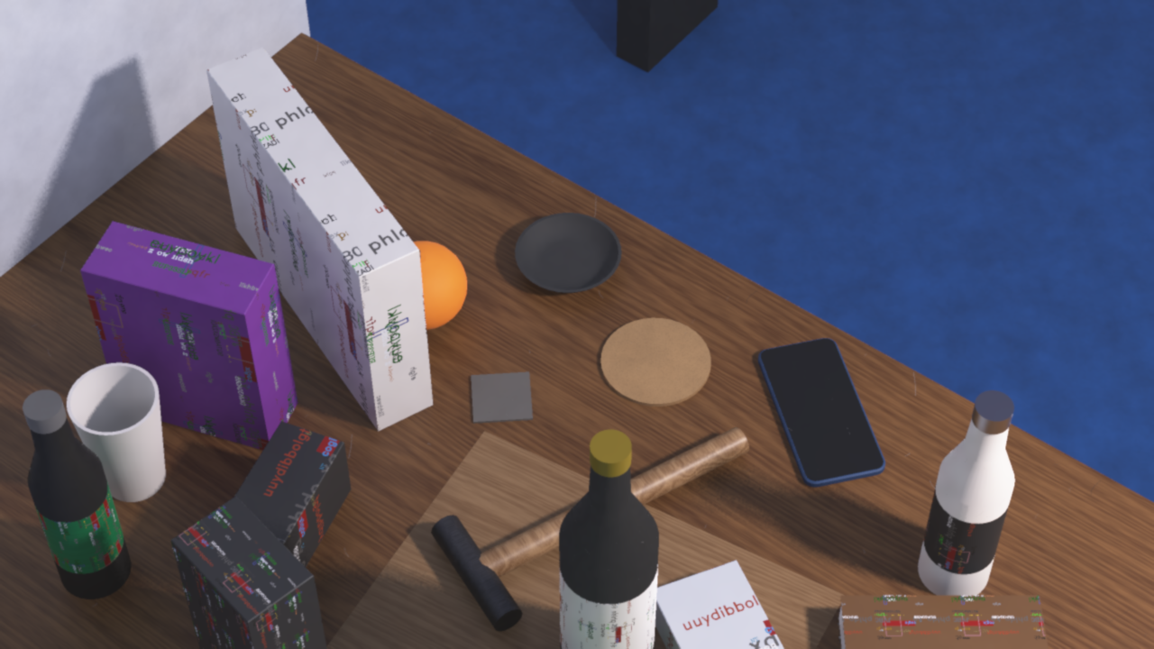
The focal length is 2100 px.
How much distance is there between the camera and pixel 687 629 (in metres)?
1.71

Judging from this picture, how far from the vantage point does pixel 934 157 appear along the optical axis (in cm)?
309.4

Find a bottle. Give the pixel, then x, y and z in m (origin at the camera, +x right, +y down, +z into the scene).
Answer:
(609, 557), at (0.024, 0.173, 1.558)

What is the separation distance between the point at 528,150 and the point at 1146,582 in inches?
59.39

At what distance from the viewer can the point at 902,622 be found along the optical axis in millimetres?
1721

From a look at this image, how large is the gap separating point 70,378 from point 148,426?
0.645ft

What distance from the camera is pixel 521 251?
2003 millimetres

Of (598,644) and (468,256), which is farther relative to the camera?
(468,256)

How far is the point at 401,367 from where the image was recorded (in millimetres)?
1839

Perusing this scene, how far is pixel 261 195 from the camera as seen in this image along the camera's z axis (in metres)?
1.89

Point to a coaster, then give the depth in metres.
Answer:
(655,361), 1.931 metres

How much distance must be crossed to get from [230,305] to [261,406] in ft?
0.41

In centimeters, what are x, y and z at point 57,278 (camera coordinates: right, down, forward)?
(-49.5, -4.3, 200.1)

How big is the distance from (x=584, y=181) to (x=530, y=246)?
1.06m

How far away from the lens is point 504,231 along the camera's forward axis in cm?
204.0

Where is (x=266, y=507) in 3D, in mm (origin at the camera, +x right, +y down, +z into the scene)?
(-258, 153, 1747)

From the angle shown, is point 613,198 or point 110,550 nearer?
point 110,550

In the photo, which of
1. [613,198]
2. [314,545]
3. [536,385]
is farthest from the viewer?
[613,198]

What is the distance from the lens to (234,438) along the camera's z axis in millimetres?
1873
